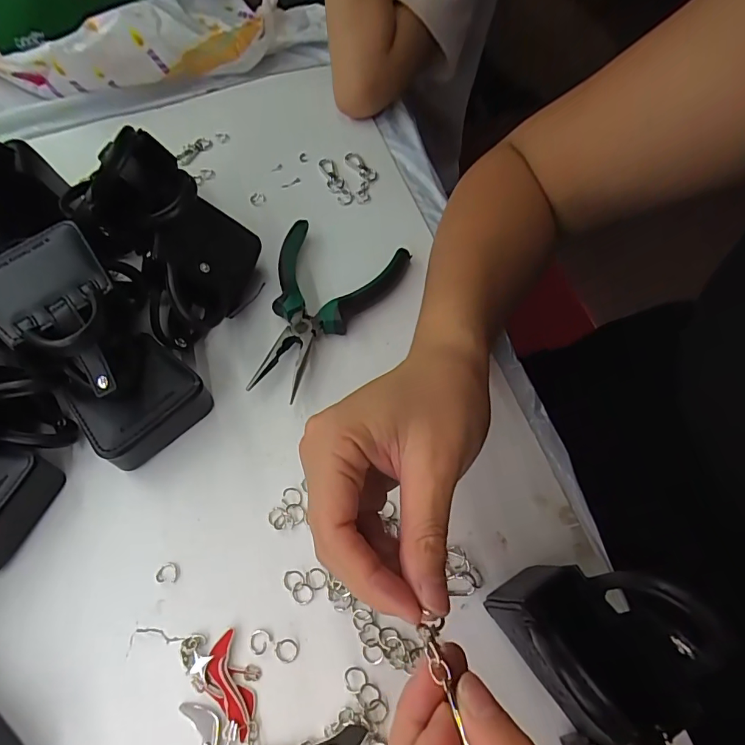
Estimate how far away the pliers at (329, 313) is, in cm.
33.3
